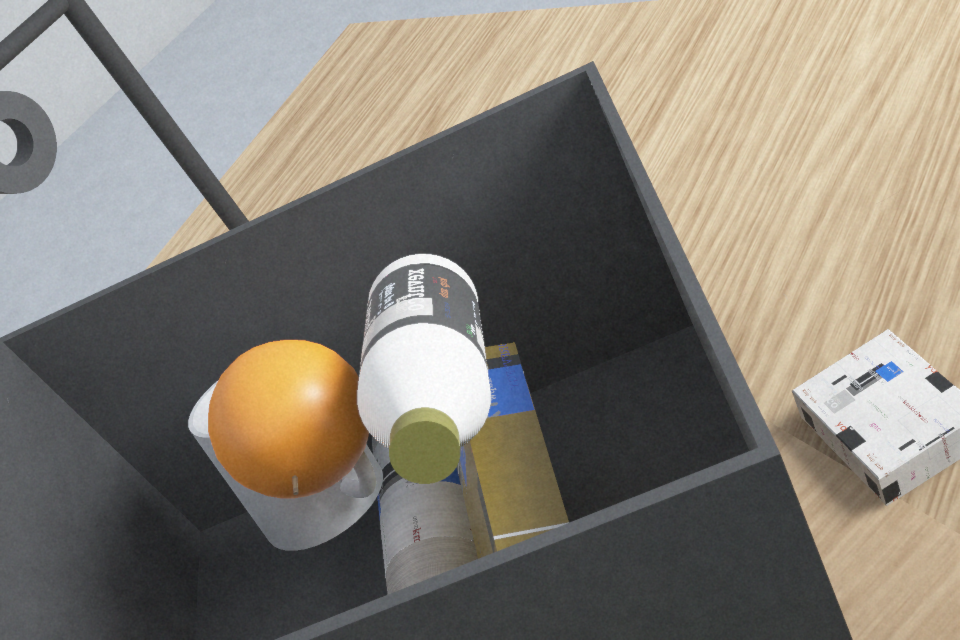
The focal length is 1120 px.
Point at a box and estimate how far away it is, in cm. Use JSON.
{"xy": [885, 415], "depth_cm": 62.4}
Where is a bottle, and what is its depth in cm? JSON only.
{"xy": [423, 366], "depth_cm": 49.4}
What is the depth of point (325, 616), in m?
0.722
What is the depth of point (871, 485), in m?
0.620
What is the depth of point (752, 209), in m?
0.821
